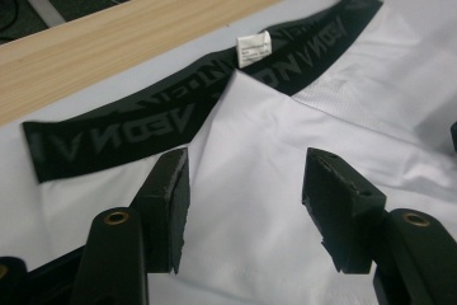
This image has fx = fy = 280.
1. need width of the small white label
18 mm
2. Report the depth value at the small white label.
208 mm
